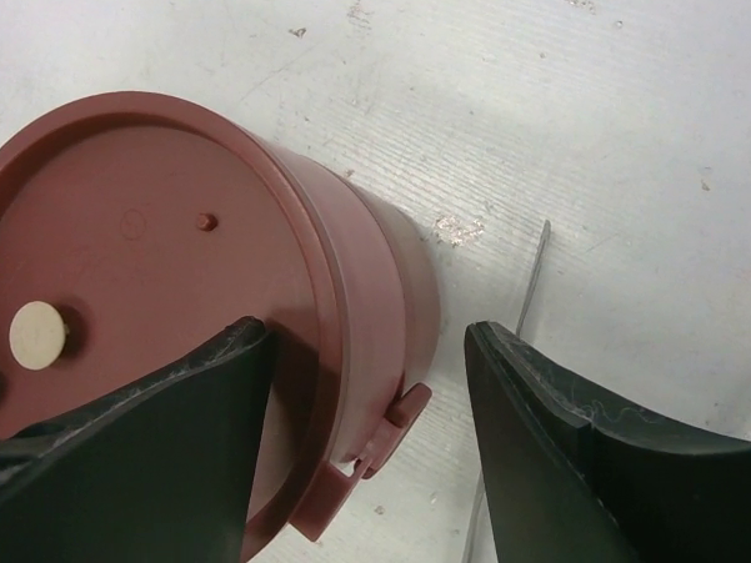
Operator: Which way — left or right — should the gripper slide to avoid the lid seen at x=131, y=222?
Robot: right
Operator: In image coordinates, is the end effector's position left of the small cream knob?
Robot: no
Operator: To get the small cream knob onto the lid, is the required image direction down or up?
Robot: up
